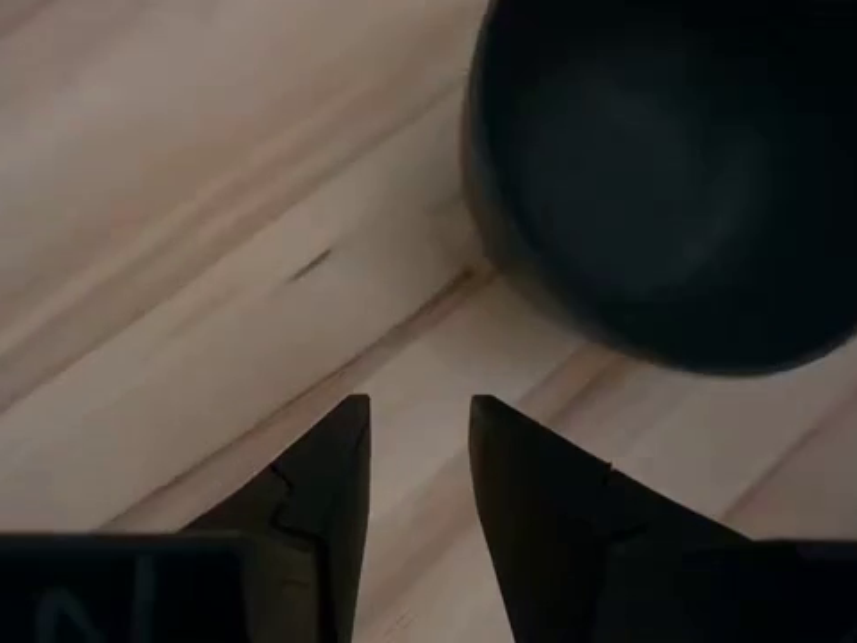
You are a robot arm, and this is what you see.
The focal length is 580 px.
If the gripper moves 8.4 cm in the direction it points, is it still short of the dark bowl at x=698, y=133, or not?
yes

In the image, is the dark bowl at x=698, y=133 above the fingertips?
yes

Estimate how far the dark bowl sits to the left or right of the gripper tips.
right: 11.4 cm

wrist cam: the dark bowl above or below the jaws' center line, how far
up: 5.0 cm

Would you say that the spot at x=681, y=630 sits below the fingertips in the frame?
yes

